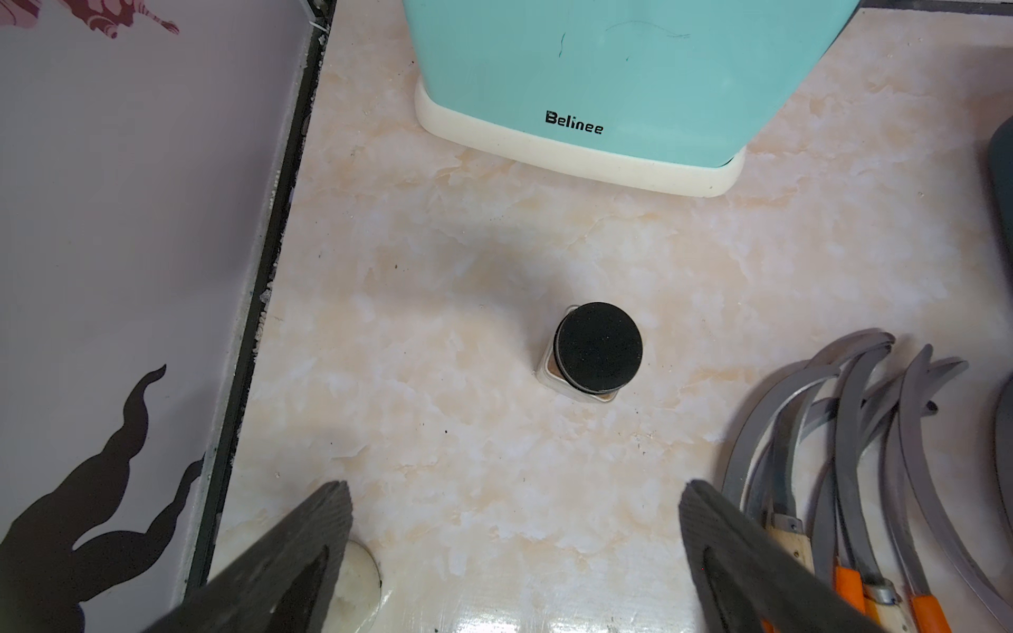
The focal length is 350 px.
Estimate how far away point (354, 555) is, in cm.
23.0
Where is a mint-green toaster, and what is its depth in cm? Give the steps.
Location: (631, 93)
Edge pixels: (415, 98), (787, 98)
Size in the image = 787 - 415 = 372 px
True size ≈ 25.4 cm
Distance = focal length * true size / size in the image = 350 * 25.4 / 372 = 23.9 cm
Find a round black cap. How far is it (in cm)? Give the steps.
Location: (599, 346)
Edge pixels: (575, 309), (621, 386)
Size in the image = sqrt((621 - 575)^2 + (386 - 309)^2) = 90 px
True size ≈ 4.1 cm
Distance = focal length * true size / size in the image = 350 * 4.1 / 90 = 15.9 cm
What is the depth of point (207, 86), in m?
0.279
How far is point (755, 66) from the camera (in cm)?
19.2
